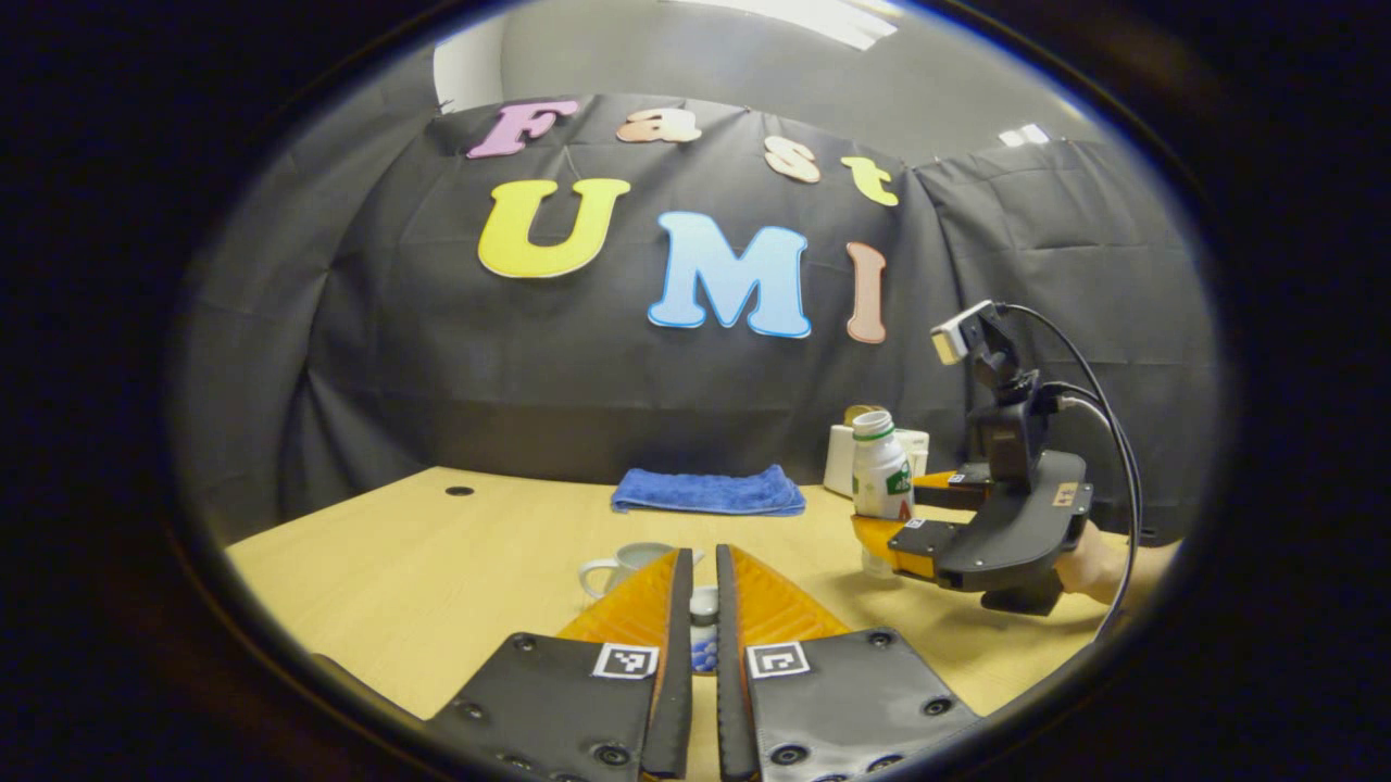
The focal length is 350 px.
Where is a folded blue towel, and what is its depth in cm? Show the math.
Position in the image: (706, 491)
Edge pixels: (616, 490), (799, 490)
Size in the image = 799 - 616 = 183 px
Physical size ≈ 35.3 cm
Distance from the camera = focal length × physical size / size in the image = 350 × 35.3 / 183 = 67.5 cm
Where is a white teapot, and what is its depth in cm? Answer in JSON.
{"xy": [619, 564], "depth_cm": 28.2}
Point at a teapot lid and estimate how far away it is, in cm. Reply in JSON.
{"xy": [704, 601], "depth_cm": 9.6}
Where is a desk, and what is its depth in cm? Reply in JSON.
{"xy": [435, 565], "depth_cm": 28.8}
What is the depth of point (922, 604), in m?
0.25
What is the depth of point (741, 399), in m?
0.75
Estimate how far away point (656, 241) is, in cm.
72.5
